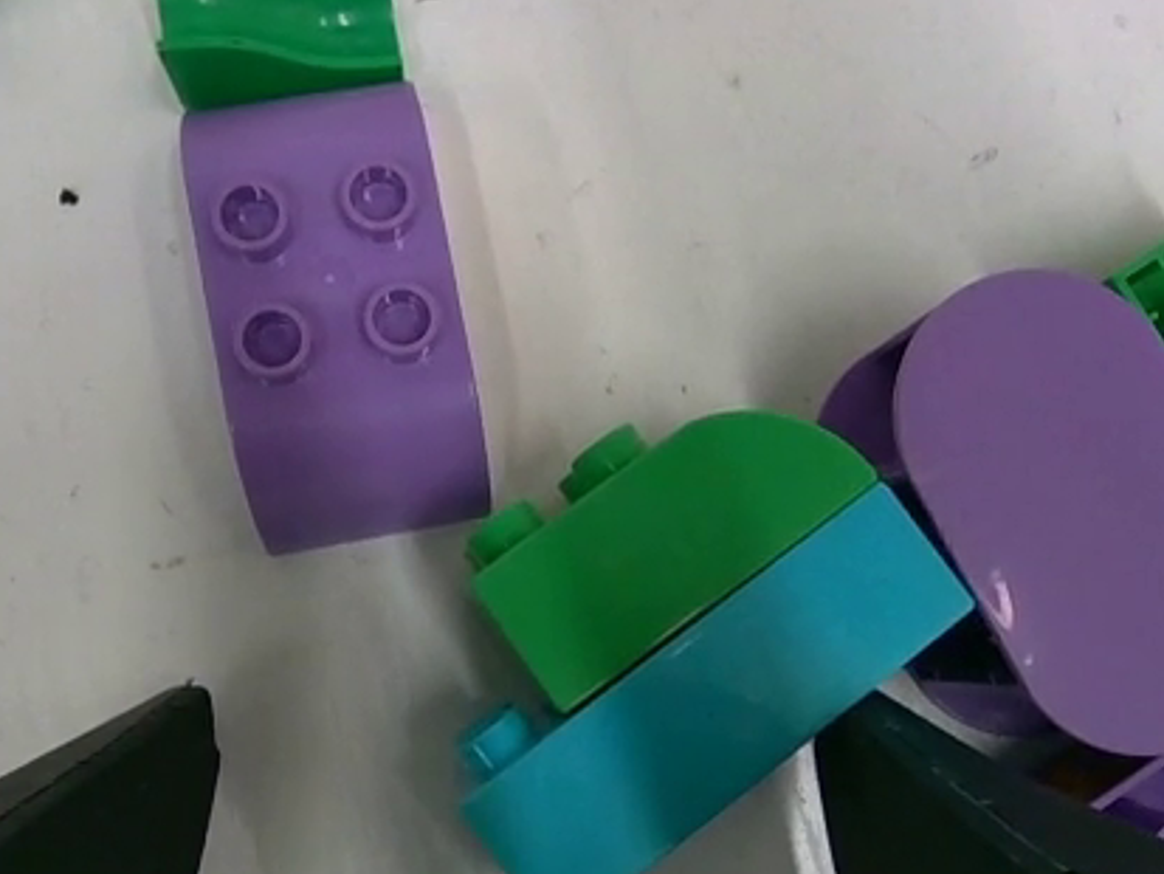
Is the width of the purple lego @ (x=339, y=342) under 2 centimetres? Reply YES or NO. NO
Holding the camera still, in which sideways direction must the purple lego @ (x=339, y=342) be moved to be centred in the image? Right
